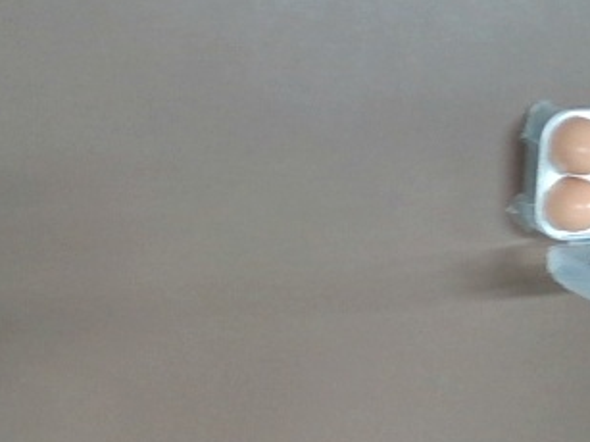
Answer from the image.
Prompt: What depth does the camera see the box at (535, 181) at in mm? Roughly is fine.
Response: 586 millimeters.

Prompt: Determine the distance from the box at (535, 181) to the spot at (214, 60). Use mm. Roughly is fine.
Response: 260 millimeters.

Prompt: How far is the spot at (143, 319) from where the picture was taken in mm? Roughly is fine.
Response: 560 millimeters.

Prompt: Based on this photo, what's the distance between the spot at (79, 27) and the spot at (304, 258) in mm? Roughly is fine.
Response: 236 millimeters.

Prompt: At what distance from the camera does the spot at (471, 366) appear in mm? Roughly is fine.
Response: 638 millimeters.

